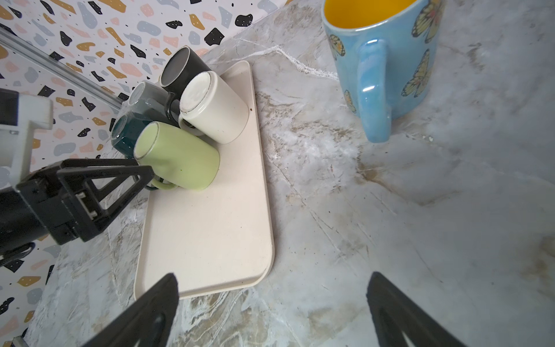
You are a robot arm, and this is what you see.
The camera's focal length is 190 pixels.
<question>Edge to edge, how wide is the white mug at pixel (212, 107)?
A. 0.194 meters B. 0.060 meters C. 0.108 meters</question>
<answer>C</answer>
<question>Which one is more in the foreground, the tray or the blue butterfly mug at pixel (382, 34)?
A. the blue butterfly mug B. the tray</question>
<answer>A</answer>
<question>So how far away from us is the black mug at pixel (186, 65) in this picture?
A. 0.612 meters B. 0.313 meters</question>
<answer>B</answer>
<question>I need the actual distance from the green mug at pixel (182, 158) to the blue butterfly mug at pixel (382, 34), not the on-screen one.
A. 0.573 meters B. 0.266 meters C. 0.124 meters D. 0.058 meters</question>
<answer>B</answer>
